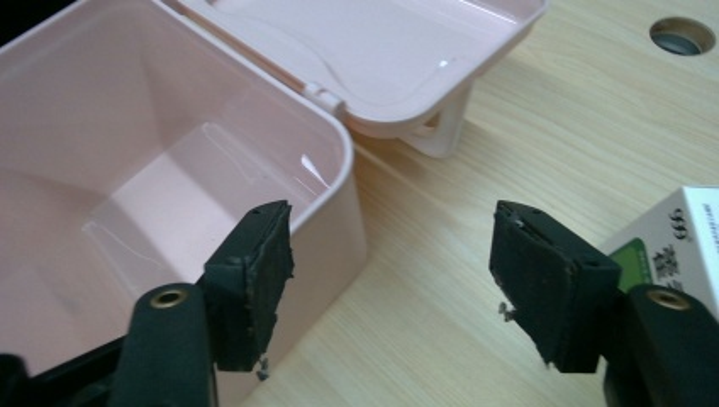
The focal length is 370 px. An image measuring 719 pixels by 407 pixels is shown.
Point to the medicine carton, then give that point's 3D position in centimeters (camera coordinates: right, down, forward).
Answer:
[668, 233], at (14.6, 1.4, 17.1)

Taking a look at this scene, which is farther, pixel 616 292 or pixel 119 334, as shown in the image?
pixel 119 334

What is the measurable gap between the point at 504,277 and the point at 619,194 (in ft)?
0.758

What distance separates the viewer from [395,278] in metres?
0.256

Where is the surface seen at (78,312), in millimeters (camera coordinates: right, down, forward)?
(-204, 79, 267)

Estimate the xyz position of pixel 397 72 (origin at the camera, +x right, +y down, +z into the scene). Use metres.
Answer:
(0.023, -0.077, 0.214)

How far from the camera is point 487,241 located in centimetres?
26.0

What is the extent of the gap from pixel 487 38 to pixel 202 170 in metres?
0.240

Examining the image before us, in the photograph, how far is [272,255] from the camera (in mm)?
80

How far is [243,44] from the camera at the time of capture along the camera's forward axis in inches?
8.17

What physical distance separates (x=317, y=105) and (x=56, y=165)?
0.223 meters

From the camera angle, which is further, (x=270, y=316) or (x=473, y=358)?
(x=473, y=358)

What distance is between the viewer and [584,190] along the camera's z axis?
0.881 feet

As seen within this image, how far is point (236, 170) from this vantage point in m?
0.309

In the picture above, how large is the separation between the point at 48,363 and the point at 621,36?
0.526 m

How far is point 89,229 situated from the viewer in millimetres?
296

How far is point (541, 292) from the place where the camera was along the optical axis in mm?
78

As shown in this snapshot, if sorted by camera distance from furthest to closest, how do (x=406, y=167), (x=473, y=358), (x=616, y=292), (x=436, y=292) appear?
(x=406, y=167) → (x=436, y=292) → (x=473, y=358) → (x=616, y=292)
